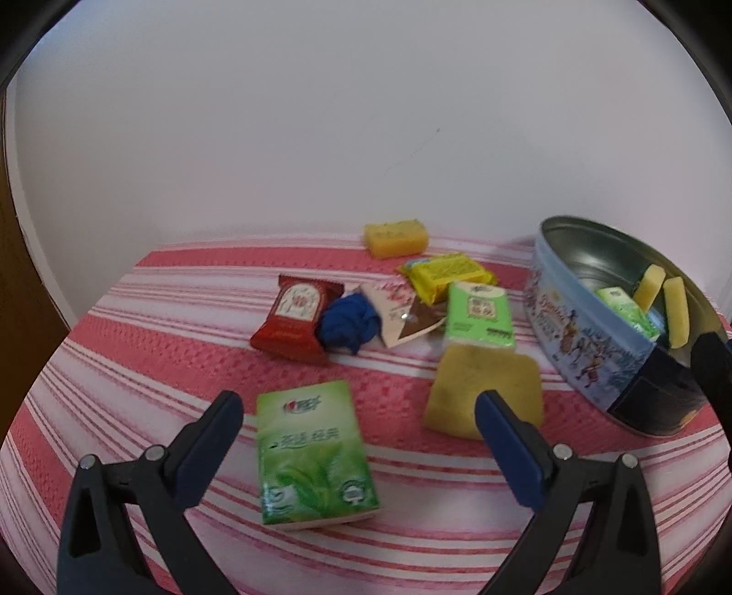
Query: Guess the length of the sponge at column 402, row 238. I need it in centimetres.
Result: 6.9
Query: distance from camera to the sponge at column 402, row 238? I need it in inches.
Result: 11.3
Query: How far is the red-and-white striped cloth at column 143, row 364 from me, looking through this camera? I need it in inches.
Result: 7.4
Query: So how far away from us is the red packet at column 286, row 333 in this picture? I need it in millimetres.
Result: 184
